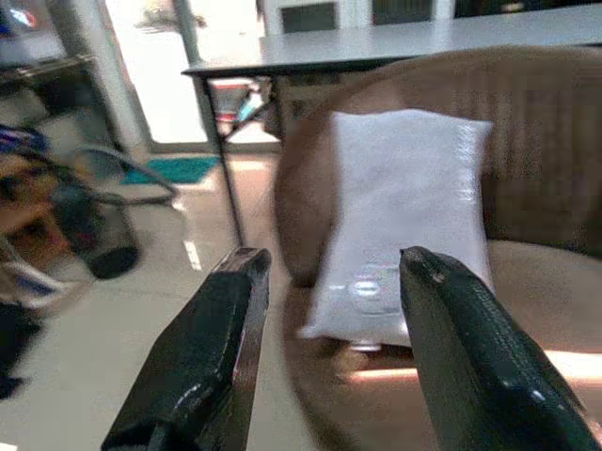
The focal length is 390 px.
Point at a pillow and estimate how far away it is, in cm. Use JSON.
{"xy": [408, 162], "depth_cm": 59.2}
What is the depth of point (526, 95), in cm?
74.1
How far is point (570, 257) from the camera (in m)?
0.749
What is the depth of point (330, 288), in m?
0.556
